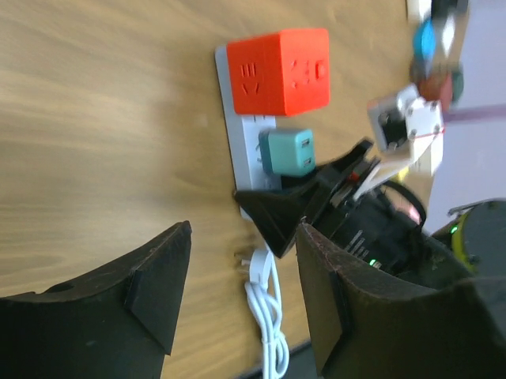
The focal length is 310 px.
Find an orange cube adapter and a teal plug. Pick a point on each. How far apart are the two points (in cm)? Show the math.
Orange cube adapter: at (278, 71), depth ~ 21.8 cm
Teal plug: at (288, 152), depth ~ 27.2 cm
Difference across the image ~ 5.2 cm
Depth difference = 27.2 - 21.8 = 5.4 cm
Straight-line distance = sqrt(difference across the image**2 + depth difference**2) = sqrt(5.2**2 + 5.4**2) = 7.5 cm
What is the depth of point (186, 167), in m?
0.276
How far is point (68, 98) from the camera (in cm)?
20.3
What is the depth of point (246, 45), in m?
0.232
